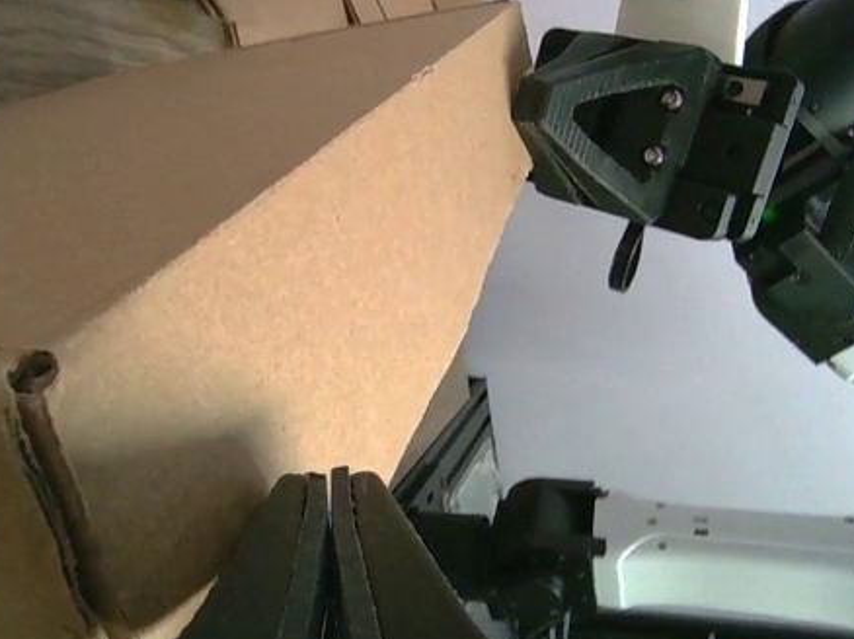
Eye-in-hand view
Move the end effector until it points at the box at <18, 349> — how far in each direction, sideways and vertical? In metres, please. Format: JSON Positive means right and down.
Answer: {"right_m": -0.030, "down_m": -0.031}
